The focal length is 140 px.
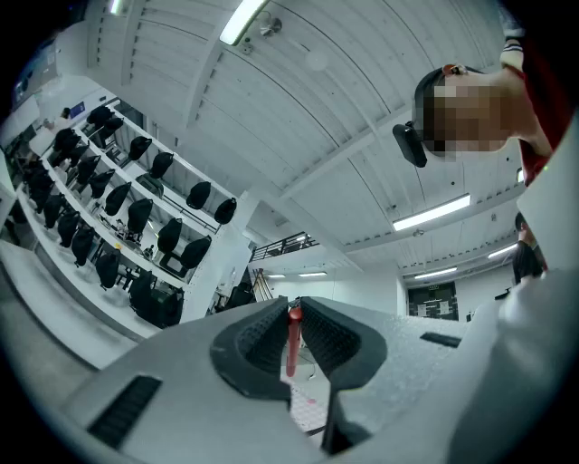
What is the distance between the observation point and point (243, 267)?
3.541 m

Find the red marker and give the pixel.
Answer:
[292, 341]

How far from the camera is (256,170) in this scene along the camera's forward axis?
209.0 cm

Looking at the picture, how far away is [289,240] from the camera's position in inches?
220.78

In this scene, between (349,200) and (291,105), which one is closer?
(291,105)

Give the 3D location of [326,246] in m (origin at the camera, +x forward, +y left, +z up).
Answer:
(3.050, -0.803, -0.359)

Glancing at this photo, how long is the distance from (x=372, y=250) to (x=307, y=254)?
1.864 metres

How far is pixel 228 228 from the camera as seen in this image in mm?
1542

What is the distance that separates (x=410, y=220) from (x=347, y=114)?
161.8cm

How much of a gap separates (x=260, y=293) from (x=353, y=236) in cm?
384.9

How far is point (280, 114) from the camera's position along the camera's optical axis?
4.395 feet

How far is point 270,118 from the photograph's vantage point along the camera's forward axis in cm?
139.6

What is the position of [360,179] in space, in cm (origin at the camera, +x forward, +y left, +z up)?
(179.0, -100.7, 74.5)

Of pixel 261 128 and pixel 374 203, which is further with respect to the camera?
pixel 374 203

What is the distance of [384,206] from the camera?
6.603 ft

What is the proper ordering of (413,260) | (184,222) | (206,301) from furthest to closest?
(413,260)
(206,301)
(184,222)

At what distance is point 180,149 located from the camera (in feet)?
11.714

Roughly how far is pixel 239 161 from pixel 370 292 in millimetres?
4262
